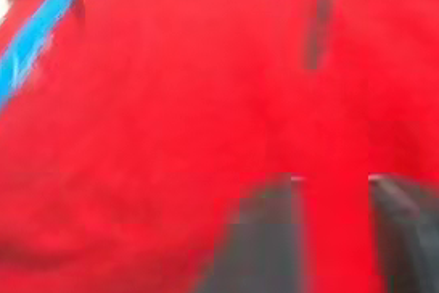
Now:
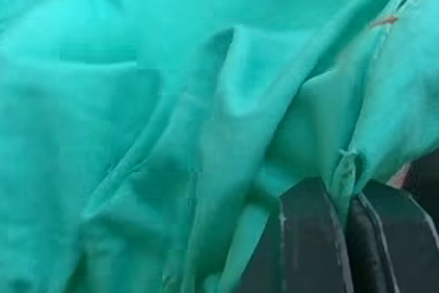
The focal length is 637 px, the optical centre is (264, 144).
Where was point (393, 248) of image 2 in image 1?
on the gripper
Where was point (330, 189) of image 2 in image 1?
moved
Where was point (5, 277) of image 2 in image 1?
out of view
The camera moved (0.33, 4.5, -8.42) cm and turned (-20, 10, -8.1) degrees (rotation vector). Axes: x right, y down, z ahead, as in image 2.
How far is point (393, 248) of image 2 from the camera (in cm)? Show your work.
Match in image 1: it moves with the camera, so can't triangulate
Depth by eye ≈ 7.2 cm
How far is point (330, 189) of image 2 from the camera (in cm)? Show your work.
Match in image 1: it moved, so can't triangulate
Depth by eye ≈ 8.5 cm
